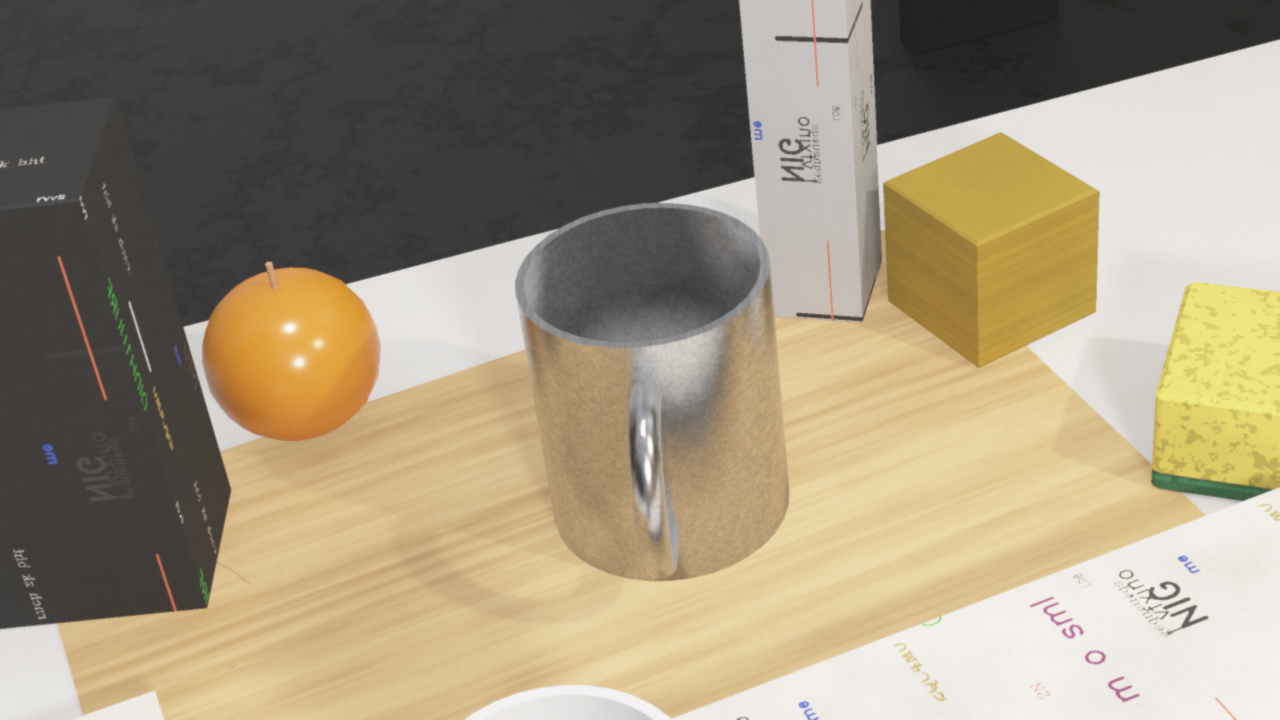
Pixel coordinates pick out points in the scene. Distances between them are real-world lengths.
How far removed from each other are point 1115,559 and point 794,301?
0.194 m

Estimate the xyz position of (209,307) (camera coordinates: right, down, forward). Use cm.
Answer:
(-41.8, -5.1, 199.3)

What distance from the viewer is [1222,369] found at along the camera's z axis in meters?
0.671

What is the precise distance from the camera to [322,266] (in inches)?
79.94

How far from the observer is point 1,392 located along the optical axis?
25.00 inches

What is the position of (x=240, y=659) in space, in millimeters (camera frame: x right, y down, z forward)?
(-130, 98, 670)

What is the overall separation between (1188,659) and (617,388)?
7.37 inches

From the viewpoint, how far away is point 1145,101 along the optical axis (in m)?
0.894

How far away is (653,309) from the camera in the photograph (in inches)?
27.92

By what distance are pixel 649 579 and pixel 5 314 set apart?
22.1 cm

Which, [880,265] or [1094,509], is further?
[880,265]

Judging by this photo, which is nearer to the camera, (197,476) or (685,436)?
(685,436)

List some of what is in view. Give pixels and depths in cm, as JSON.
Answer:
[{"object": "mug", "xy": [657, 388], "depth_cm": 63.0}]

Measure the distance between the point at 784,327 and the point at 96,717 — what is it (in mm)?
296

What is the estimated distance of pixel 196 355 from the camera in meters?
0.815

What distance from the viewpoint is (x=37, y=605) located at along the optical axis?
27.07 inches

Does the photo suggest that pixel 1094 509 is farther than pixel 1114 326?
No

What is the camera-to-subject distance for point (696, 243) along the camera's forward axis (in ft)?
2.258
